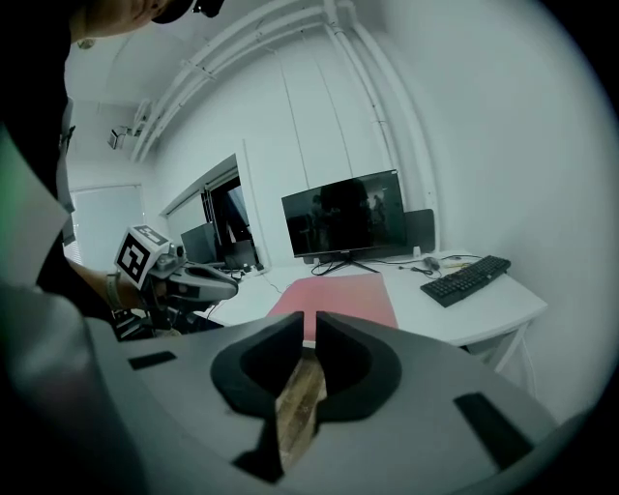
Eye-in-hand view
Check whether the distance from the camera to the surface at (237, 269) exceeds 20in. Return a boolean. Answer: True
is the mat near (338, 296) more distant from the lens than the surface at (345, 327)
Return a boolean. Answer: True
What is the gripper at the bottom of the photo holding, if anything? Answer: a brown, wood-like piece
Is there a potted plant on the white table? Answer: No, there is no potted plant on the table.
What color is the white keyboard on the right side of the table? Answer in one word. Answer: Black
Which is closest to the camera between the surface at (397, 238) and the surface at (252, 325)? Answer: surface at (252, 325)
